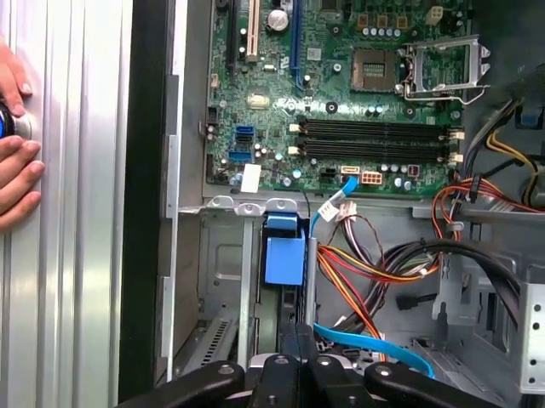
**Question:** Could you work out the distance between the disk located at (284, 254) and the spot at (528, 126)? Answer in a sentence.
**Answer:** distance from the disk located at (284, 254) to the spot at (528, 126) is roughly 30.3 centimetres

**Question:** camera distance: the disk located at (284, 254) less than the spot at (213, 138)?
**Answer:** yep

**Question:** Tell me if the spot at (528, 126) is nearer to the camera than 20 centimetres.
**Answer:** nope

**Question:** Which lies at a shorter distance from the camera: the spot at (423, 388) or the spot at (349, 320)? Answer in a sentence.
**Answer:** Comparing the spot at (423, 388) and the spot at (349, 320), the smaller distance from the camera belongs to the spot at (423, 388).

